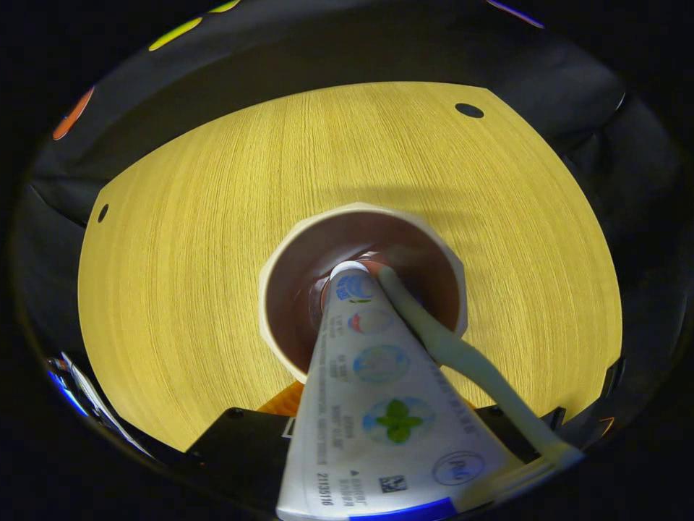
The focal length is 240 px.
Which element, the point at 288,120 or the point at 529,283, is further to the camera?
the point at 288,120

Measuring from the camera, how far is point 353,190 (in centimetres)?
27.3

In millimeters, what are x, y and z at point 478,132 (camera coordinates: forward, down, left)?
(286, -251, -215)

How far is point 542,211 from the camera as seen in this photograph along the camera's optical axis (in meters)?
0.247

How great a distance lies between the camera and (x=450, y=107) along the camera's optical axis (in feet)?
0.978

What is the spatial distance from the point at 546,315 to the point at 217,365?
436 millimetres

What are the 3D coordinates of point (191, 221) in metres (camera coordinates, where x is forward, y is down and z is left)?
(0.296, -0.070, 0.243)

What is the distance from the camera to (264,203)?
28.4 cm

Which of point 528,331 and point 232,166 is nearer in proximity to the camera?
point 528,331

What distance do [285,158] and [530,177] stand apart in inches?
15.04

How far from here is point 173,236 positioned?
0.964ft

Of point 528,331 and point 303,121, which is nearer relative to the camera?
point 528,331

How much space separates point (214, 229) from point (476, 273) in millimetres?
343

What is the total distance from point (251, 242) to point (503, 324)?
0.322m

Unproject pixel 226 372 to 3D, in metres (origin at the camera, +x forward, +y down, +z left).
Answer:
(0.234, 0.158, 0.158)

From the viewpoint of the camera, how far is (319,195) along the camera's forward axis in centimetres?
27.7

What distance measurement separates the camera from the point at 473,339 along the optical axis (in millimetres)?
214

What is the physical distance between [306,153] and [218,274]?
0.728ft

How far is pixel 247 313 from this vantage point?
0.827ft

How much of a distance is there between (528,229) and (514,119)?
1.004 ft

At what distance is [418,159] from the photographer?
0.906ft
